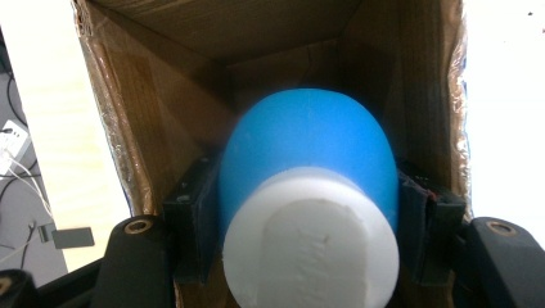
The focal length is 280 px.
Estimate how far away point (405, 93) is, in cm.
9.8
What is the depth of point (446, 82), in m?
0.073
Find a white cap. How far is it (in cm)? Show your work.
Pixel: (311, 257)
Opposite edges: (226, 237), (393, 237)
Apparent size = 393 - 226 = 167 px
Physical size ~ 3.5 cm
Distance = focal length * physical size / apparent size = 280 * 3.5 / 167 = 5.9 cm
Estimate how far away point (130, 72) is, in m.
0.091
